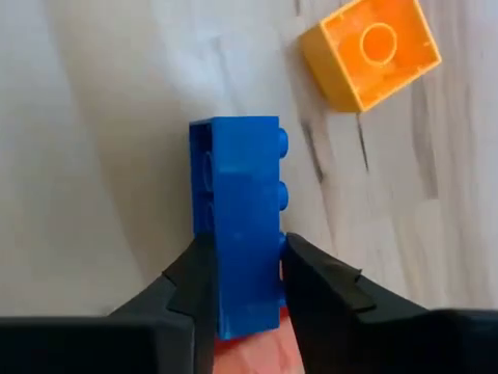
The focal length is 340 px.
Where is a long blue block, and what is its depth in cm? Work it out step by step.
Position in the image: (238, 143)
Edge pixels: (238, 118), (244, 335)
Span in pixels = √((244 − 238)² + (335 − 118)²) = 217 px
Actual span ≈ 6.1 cm
Depth = focal length × actual span / span in pixels = 340 × 6.1 / 217 = 9.6 cm
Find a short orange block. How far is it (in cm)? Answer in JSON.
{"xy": [369, 47], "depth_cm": 11.1}
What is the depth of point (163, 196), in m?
0.129
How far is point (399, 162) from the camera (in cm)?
14.0
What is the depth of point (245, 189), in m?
0.093
